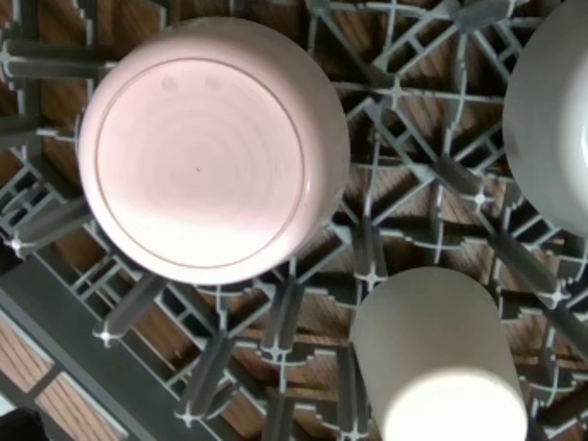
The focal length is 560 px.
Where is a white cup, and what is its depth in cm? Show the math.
Position in the image: (435, 356)
Edge pixels: (370, 398), (511, 357)
Apparent span = √((511 - 370)² + (398 - 357)²) = 147 px
Physical span ≈ 6.1 cm
Depth = focal length × physical span / apparent span = 560 × 6.1 / 147 = 23.2 cm
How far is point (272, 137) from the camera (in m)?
0.206
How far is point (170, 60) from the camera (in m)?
0.201
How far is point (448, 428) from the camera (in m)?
0.215
